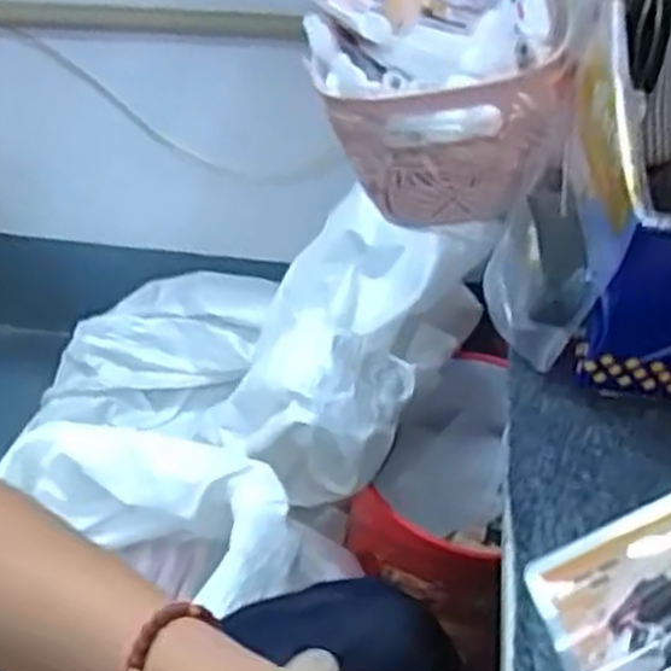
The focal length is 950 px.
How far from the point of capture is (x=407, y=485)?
1.041 meters

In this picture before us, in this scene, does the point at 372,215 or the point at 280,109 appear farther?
the point at 280,109

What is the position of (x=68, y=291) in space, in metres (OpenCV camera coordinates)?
(-0.383, -0.058, 1.404)

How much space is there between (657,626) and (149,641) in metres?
0.228

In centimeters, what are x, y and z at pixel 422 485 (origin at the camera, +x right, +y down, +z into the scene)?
(9.8, 16.8, 103.7)

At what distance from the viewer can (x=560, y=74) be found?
0.565 m

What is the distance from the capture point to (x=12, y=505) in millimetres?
399

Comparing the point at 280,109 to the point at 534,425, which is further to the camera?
the point at 280,109

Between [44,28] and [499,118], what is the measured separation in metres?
0.727

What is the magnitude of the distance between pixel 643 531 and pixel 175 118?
881mm

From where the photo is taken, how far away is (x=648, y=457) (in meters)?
0.518

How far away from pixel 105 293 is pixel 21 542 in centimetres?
104.4

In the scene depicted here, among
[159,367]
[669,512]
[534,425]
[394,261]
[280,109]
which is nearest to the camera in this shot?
[669,512]

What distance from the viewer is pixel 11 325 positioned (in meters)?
1.467

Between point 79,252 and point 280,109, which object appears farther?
point 79,252

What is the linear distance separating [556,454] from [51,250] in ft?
3.243

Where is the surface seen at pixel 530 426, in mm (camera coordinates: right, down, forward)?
(113, 54, 541)

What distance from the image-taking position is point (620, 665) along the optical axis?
1.356 feet

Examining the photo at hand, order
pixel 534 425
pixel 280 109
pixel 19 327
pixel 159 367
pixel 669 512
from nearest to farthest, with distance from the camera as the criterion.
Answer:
pixel 669 512 → pixel 534 425 → pixel 280 109 → pixel 159 367 → pixel 19 327

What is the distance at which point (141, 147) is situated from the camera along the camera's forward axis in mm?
1212

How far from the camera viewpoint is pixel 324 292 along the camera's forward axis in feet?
3.243

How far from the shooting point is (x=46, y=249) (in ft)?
4.406

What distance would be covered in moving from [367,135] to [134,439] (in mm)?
467
